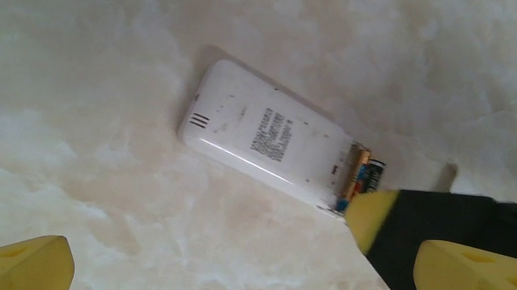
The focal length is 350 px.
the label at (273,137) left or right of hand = right
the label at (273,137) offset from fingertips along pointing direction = 105 millimeters
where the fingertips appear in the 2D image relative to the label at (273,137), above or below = below
